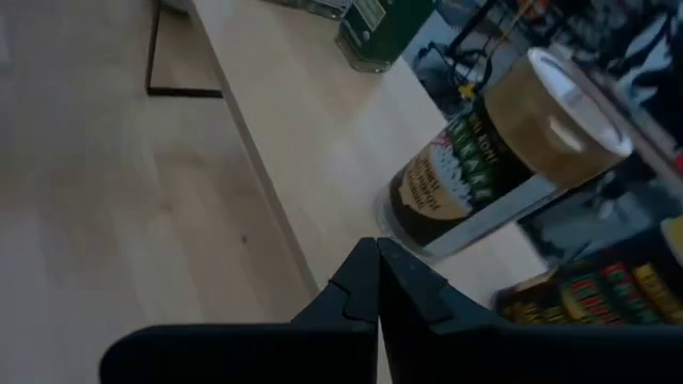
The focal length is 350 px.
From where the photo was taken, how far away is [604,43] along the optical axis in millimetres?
2227

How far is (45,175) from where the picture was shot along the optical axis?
0.26 metres

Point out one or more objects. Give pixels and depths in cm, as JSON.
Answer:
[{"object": "tan canister", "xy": [502, 160], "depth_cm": 15.1}]

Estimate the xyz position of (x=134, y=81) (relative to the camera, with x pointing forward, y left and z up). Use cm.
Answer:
(34.6, 21.4, 11.4)

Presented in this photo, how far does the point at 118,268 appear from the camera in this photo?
253 millimetres

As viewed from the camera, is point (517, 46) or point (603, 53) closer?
point (603, 53)

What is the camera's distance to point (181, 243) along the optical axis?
0.28 metres

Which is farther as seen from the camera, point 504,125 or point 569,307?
point 569,307

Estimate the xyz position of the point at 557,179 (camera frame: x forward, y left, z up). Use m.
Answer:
(0.147, -0.090, 0.006)

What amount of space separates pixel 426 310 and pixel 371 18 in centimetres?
24.9

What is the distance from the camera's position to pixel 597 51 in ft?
7.42

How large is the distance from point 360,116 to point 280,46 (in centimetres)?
7.4

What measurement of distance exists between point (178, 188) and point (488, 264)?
262mm

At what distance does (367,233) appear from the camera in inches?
7.46

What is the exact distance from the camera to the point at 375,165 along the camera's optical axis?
22.2 cm

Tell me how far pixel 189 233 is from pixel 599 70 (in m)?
2.79

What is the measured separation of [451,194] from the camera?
17.1cm

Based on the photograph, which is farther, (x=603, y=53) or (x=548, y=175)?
(x=603, y=53)
